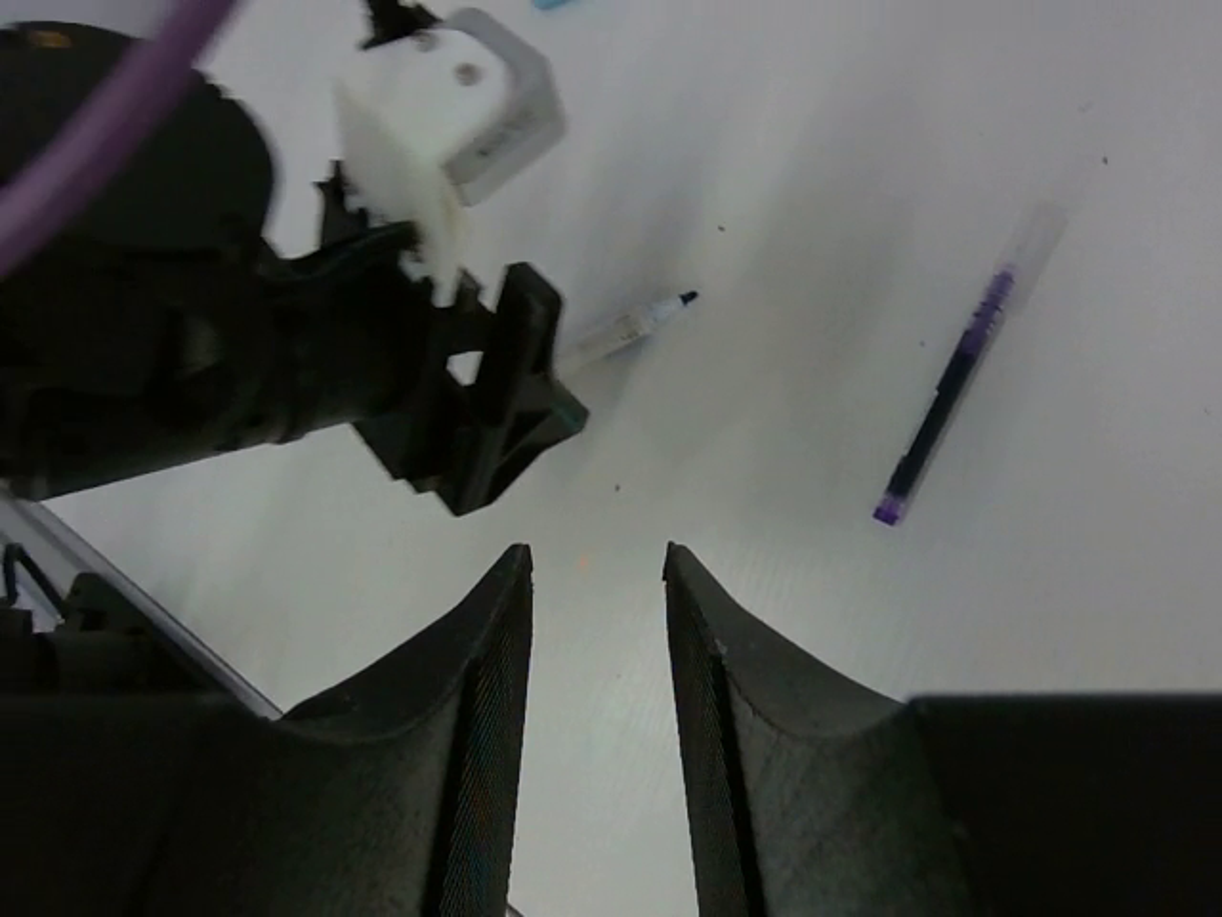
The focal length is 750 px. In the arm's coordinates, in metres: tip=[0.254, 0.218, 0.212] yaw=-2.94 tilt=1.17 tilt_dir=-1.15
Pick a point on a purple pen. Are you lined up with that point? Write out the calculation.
Purple pen: pixel (1024, 258)
Where the gripper would land if it went straight down: (814, 609)
Offset right in the picture ≈ 0.097 m
Offset up in the picture ≈ 0.136 m
Picture right, in the arm's axes = (cos(yaw), sin(yaw)) = (cos(-2.94), sin(-2.94)) = (-0.980, -0.200)
Picture up, in the arm's axes = (-sin(yaw), cos(yaw)) = (0.200, -0.980)
Move = offset right × picture right + offset up × picture up = 0.097 × (-0.980, -0.200) + 0.136 × (0.200, -0.980) = (-0.068, -0.153) m
Target = tip + move = (0.254, 0.218) + (-0.068, -0.153) = (0.186, 0.065) m
Distance to move = √((-0.068)² + (-0.153)²) = 0.167 m
Lined up (within 0.02 m)? 0.167 ≥ 0.02, so no
